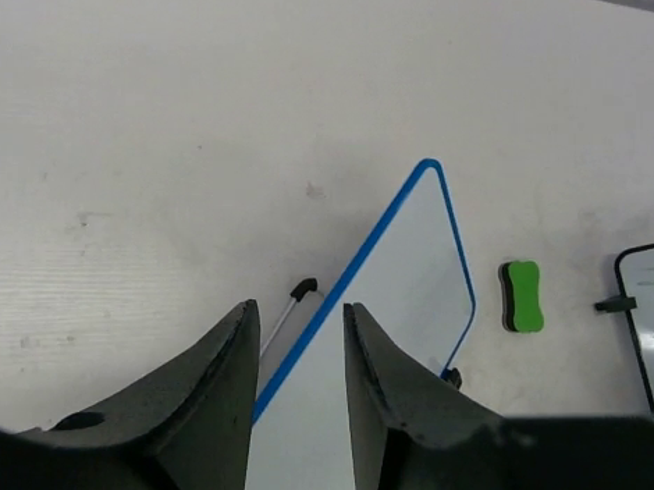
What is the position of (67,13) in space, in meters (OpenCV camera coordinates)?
(-0.205, -0.183, 0.428)

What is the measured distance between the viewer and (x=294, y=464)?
0.345m

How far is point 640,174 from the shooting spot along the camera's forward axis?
687mm

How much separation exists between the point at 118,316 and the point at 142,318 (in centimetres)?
1.7

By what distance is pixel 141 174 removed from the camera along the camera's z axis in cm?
43.0

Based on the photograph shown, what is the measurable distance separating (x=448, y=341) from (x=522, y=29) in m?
0.391

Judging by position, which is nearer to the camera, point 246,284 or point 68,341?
point 68,341

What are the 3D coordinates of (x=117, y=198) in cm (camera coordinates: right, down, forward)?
(-16.1, -3.6, 41.9)

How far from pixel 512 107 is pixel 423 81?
0.388 feet

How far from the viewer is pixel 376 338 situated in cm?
11.0

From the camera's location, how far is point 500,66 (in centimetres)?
61.6

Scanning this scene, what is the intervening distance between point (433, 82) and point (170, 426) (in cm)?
55.3

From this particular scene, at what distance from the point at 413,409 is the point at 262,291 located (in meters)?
0.384

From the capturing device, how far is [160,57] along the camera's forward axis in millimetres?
453

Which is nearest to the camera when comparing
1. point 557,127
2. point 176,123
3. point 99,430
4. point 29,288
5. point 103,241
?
point 99,430

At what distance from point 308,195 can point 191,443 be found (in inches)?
16.66

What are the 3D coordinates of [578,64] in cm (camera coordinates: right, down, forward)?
(30.8, -22.1, 67.3)

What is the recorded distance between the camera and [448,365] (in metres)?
0.505

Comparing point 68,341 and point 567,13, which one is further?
point 567,13

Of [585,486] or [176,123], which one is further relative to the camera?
[176,123]

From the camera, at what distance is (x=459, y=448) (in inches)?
1.50

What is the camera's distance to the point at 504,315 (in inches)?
22.02

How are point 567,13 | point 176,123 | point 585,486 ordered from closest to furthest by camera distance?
point 585,486
point 176,123
point 567,13
